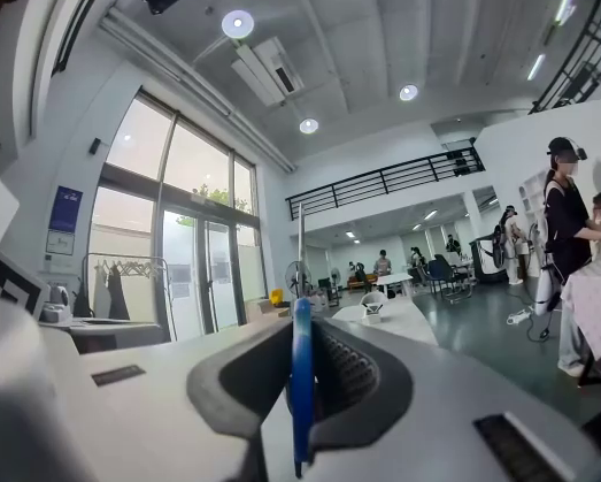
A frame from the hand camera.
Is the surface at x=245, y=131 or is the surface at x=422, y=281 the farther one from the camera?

surface at x=422, y=281

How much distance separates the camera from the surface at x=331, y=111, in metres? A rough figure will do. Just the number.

4.5

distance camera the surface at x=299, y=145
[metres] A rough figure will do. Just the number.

5.4

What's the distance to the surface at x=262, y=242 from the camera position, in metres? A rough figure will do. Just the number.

4.3

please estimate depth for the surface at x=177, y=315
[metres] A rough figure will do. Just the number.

2.1

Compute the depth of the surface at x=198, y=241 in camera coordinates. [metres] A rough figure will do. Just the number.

2.7

